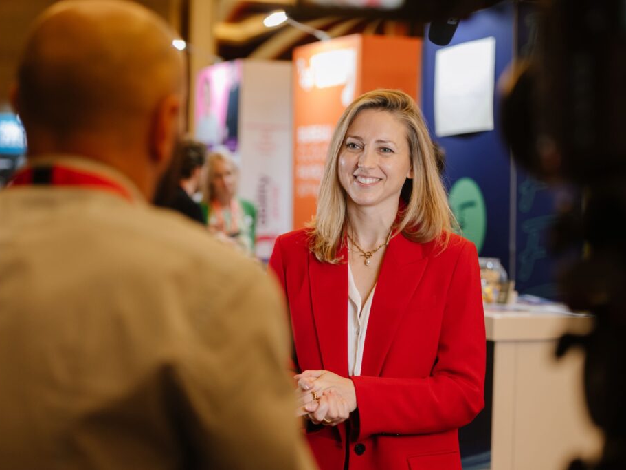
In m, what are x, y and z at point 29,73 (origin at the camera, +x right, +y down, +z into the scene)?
(-0.36, -0.21, 1.02)

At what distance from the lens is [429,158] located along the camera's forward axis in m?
2.47

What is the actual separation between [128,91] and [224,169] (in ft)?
19.4

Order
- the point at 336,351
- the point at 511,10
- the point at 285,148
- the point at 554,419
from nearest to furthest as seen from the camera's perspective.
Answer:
the point at 336,351 → the point at 554,419 → the point at 511,10 → the point at 285,148

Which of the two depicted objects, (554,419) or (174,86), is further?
(554,419)

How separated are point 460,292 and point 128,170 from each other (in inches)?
56.2

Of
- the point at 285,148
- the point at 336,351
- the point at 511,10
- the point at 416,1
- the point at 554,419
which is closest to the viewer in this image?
the point at 416,1

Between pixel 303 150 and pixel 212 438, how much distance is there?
6806 mm

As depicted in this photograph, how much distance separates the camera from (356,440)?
7.11 feet

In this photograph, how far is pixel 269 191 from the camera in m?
9.33

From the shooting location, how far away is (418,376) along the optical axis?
2.25 m

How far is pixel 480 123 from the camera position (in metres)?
5.88

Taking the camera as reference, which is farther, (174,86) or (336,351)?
(336,351)

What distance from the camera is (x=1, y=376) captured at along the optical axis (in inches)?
35.7

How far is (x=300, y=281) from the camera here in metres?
2.38

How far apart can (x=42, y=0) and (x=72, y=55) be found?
1109 cm

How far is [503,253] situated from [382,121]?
4062 millimetres

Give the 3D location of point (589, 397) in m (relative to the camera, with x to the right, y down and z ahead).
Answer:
(0.28, 0.16, 0.81)

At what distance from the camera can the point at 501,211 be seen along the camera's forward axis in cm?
622

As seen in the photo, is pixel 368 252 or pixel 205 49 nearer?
pixel 368 252

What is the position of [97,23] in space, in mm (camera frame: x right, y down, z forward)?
(-273, -268, 1013)

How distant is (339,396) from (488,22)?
4615 mm

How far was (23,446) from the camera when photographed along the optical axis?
895mm
